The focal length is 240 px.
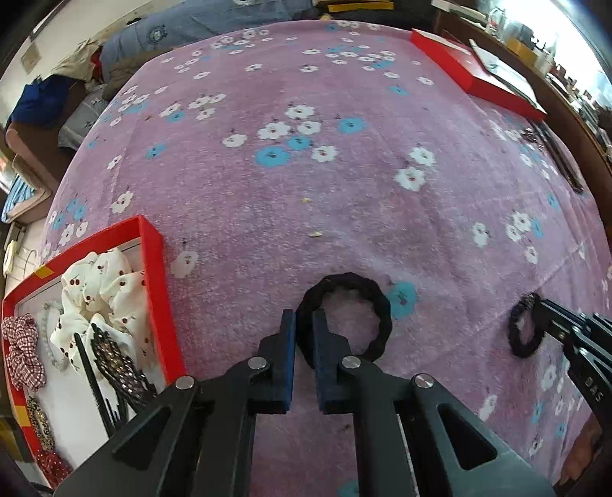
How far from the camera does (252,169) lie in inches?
6.61

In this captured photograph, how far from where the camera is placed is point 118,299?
10.4 centimetres

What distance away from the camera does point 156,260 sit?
129mm

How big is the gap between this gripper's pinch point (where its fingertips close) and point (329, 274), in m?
0.029

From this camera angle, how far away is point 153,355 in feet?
0.375

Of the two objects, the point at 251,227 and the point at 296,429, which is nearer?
the point at 296,429

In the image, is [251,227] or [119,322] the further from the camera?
[251,227]

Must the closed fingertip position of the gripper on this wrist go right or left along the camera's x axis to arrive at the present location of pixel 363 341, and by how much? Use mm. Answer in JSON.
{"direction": "right", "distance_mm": 33}

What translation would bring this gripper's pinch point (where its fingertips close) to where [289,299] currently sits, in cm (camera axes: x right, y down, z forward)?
(-0.8, -1.0, 0.4)

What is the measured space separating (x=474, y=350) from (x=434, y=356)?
3.4 centimetres

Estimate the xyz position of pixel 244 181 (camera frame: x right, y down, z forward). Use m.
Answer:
(-0.044, -0.054, 0.164)

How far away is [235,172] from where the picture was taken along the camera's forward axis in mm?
167

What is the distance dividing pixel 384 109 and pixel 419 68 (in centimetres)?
17.9

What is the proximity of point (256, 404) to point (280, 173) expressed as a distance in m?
0.149

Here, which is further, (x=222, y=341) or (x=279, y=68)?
(x=279, y=68)

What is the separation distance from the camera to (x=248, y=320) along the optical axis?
0.130 metres

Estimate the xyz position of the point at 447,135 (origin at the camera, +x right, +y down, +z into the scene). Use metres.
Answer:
(0.147, -0.124, 0.187)

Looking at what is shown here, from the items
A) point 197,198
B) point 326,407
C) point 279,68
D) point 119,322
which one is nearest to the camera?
point 326,407

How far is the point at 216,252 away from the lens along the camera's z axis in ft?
0.474

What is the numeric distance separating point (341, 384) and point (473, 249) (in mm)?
143

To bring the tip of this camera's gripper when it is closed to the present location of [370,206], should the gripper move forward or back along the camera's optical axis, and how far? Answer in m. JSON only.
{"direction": "forward", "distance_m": 0.025}

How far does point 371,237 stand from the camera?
0.147 metres

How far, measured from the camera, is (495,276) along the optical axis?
0.136 m

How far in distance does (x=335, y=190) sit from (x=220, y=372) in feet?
0.459

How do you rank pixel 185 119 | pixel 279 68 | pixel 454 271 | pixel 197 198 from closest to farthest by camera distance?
pixel 454 271, pixel 197 198, pixel 185 119, pixel 279 68

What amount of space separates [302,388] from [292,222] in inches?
4.02

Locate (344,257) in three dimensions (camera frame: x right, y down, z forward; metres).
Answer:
(0.025, 0.001, 0.143)
